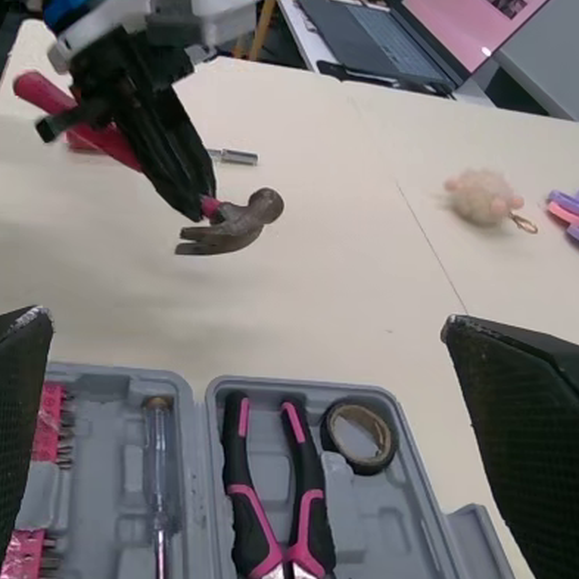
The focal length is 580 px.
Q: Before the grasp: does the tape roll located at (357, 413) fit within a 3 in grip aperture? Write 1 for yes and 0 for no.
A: 1
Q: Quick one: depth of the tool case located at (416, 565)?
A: about 11.2 in
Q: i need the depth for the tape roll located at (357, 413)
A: about 13.4 in
